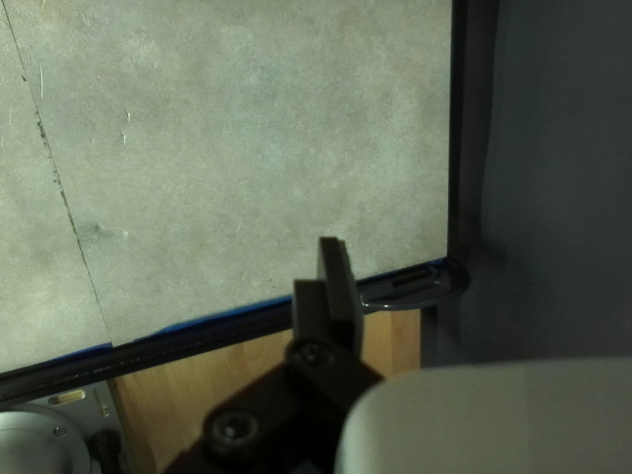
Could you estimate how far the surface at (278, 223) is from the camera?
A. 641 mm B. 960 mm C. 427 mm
C.
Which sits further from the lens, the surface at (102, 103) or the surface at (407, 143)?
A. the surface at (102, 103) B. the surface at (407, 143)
B.
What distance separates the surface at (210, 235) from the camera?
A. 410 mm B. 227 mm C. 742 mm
A.
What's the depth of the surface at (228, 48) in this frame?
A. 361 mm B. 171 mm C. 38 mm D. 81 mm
A.
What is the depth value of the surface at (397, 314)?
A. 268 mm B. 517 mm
B.
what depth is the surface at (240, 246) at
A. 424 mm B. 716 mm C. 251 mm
A.
